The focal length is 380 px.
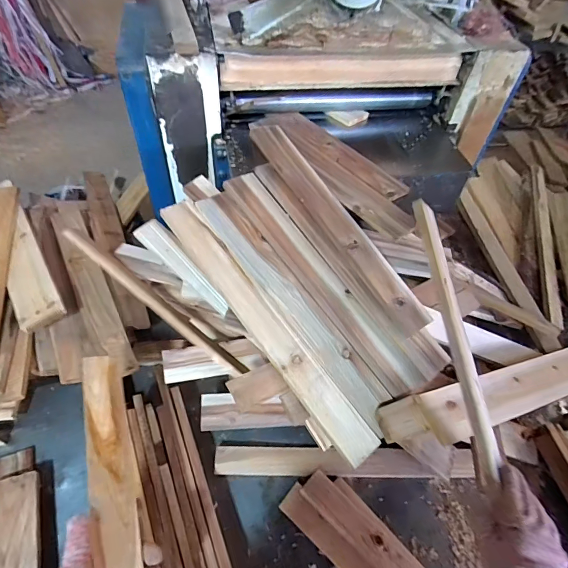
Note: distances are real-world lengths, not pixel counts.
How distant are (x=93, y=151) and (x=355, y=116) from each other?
1.76 meters

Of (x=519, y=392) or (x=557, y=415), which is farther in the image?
(x=557, y=415)

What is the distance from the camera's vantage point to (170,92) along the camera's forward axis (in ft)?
2.44

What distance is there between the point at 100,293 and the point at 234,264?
323 mm

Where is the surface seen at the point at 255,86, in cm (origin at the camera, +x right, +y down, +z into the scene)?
(-5.9, -41.2, 78.9)

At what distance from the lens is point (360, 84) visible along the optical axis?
0.84 m

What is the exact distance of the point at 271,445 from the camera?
0.69m

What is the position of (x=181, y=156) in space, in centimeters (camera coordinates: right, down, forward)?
(-23.1, -28.9, 85.9)

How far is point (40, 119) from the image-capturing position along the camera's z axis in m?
2.28

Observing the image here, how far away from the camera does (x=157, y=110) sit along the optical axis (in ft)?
2.52

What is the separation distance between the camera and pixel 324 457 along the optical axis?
68.6 centimetres

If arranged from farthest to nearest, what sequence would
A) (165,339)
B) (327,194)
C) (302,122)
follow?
1. (302,122)
2. (165,339)
3. (327,194)

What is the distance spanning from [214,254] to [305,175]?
250mm

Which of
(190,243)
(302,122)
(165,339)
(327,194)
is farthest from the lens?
(302,122)

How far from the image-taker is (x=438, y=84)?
2.804ft

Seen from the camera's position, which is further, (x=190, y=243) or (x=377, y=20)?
(x=377, y=20)

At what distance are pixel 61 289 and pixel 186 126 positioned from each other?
16.62 inches

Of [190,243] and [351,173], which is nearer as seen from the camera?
[190,243]

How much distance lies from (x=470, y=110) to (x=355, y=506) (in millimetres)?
883

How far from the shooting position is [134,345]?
78.3 cm

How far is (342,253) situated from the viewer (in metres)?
0.69

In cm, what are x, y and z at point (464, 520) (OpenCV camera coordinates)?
(30.7, 40.2, 64.3)

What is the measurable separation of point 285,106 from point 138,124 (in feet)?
1.06
